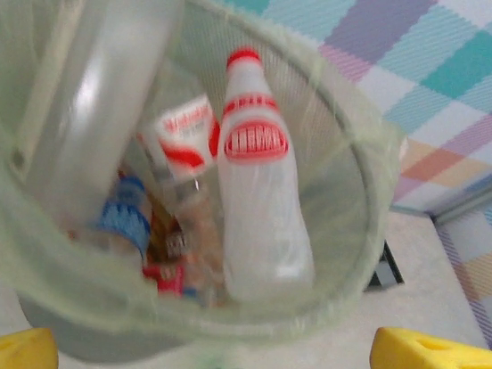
**Question:** Looking at the front of a transparency of this image, is the white bottle at (263, 205) on the left or right of the blue-labelled bottle at (127, 223)?
**Answer:** Right.

**Question:** Measuring distance in pixels from the image's bottom edge, which of the white bottle at (263, 205) or the red-and-white labelled bottle at (189, 138) is farther?
**Answer:** The red-and-white labelled bottle.

**Question:** Which direction word would mislead someone about where the red-and-white labelled bottle at (189, 138) is relative to the white bottle at (263, 205), left or right?
**Answer:** Right.

**Question:** Which is safer from a crop that removes the top part of the photo, the red-and-white labelled bottle at (189, 138) or the white bottle at (263, 205)?
**Answer:** The white bottle.

